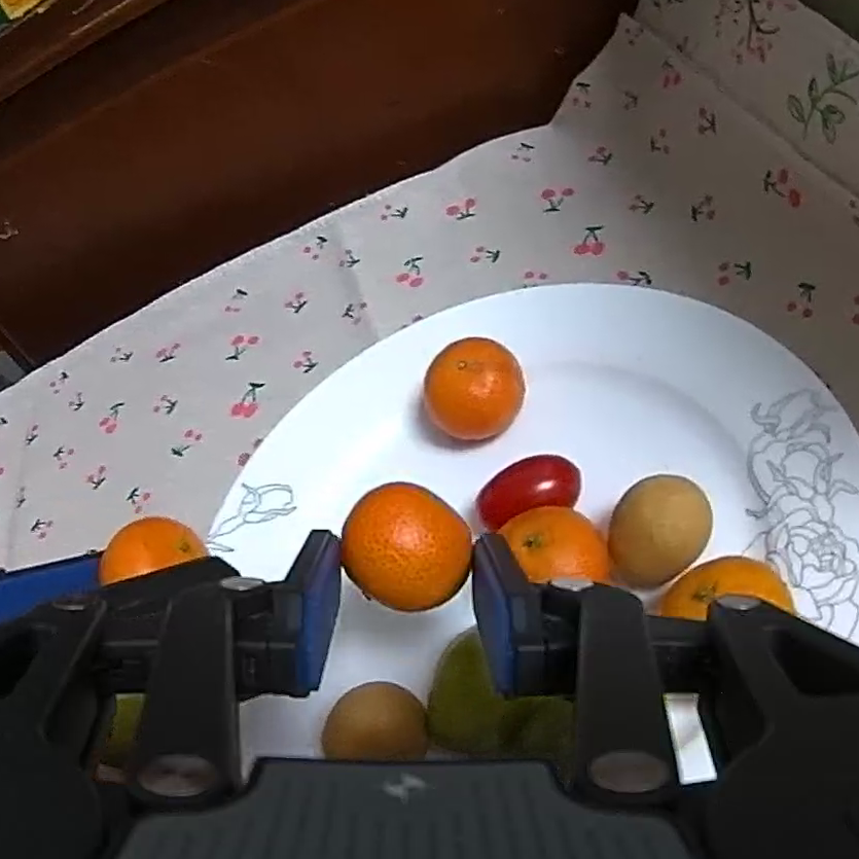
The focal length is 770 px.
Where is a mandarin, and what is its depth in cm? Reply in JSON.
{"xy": [473, 387], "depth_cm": 23.4}
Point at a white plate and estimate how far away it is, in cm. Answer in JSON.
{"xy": [671, 356], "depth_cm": 23.3}
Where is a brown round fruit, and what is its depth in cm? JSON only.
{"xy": [659, 529], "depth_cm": 17.9}
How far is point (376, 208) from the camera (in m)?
0.36
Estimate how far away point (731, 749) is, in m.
0.07
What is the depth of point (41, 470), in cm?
33.8
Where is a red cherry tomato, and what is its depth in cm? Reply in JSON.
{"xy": [532, 487], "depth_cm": 20.7}
